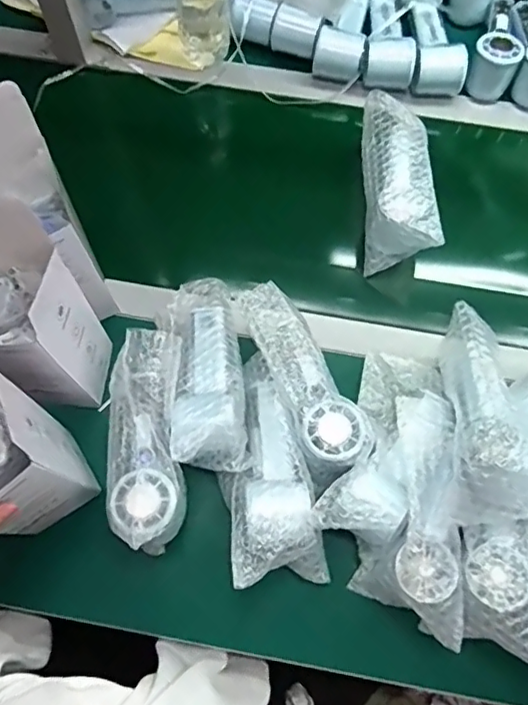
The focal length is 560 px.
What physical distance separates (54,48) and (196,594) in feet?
2.284

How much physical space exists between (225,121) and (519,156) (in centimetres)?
50.3

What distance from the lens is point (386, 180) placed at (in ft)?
2.005

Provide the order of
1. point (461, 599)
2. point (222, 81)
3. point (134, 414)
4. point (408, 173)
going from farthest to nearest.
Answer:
point (222, 81), point (408, 173), point (134, 414), point (461, 599)

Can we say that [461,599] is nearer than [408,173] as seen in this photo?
Yes

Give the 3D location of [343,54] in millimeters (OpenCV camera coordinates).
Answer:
(99, -369, 693)

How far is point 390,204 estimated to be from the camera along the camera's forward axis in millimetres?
599

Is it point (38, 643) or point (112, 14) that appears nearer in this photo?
point (38, 643)

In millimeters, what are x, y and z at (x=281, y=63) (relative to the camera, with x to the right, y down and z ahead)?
(23, -384, 744)

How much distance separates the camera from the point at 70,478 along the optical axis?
45.9cm

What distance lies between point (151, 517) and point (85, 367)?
151 millimetres

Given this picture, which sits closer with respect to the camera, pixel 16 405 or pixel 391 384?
pixel 16 405

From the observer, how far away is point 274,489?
19.28 inches

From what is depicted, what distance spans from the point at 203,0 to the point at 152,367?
0.470 m

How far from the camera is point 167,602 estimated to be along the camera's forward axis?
54.4 centimetres

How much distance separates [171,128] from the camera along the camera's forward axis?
2.621ft

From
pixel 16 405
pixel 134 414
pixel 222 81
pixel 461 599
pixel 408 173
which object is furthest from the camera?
pixel 222 81

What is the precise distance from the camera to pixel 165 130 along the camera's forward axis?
797mm

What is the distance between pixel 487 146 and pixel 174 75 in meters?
0.565

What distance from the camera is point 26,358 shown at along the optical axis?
1.464 ft

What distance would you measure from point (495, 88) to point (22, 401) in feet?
2.189

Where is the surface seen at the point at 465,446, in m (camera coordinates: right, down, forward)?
(0.167, 0.078, 0.464)

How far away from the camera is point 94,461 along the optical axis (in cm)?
55.0
